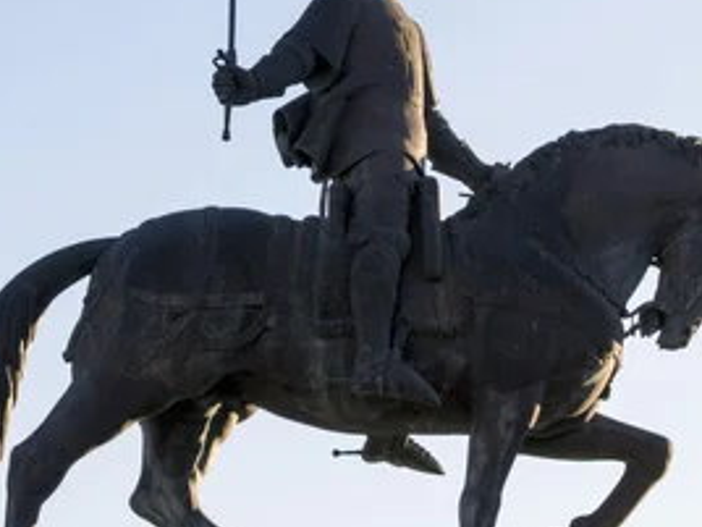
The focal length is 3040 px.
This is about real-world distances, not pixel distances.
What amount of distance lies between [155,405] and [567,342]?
2462 mm

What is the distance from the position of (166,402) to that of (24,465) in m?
0.91

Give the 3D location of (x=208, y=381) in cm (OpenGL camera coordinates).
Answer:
(-85, -70, -1806)

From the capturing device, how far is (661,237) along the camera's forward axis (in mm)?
18442

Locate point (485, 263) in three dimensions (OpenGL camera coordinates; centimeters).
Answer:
(80, 0, -1804)

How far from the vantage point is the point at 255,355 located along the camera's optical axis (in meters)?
18.1

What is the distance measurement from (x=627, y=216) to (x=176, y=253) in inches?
107

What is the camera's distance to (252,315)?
18.0m

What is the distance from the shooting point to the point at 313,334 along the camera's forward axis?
58.9ft

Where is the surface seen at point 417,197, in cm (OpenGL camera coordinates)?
(40, 39, -1817)

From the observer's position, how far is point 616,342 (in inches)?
716

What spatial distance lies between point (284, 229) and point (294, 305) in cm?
53

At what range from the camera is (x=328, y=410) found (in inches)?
712

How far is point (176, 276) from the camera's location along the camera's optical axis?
1807cm

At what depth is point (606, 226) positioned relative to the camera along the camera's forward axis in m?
18.3

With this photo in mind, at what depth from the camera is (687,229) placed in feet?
60.2

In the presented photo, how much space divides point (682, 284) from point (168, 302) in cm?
308

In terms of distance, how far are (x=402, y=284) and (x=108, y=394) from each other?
72.8 inches
